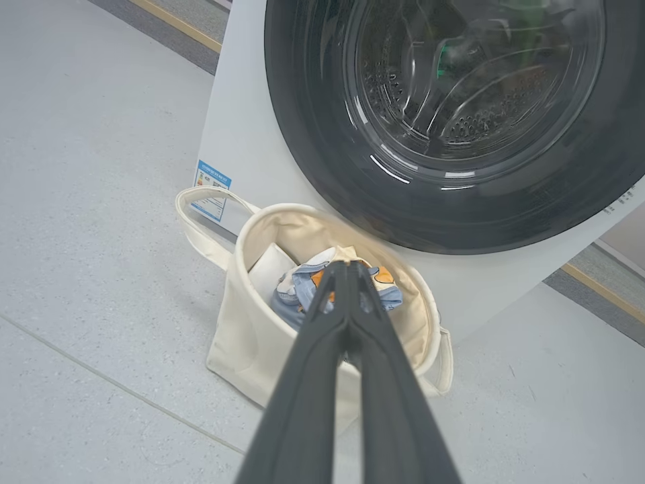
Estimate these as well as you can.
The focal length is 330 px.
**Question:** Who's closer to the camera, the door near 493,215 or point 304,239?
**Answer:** The door near 493,215.

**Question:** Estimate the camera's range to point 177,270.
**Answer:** 63.7 centimetres.

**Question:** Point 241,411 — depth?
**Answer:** 50.6 centimetres.

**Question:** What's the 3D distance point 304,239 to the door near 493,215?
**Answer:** 30.3 centimetres.

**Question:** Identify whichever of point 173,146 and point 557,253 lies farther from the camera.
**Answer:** Point 173,146.

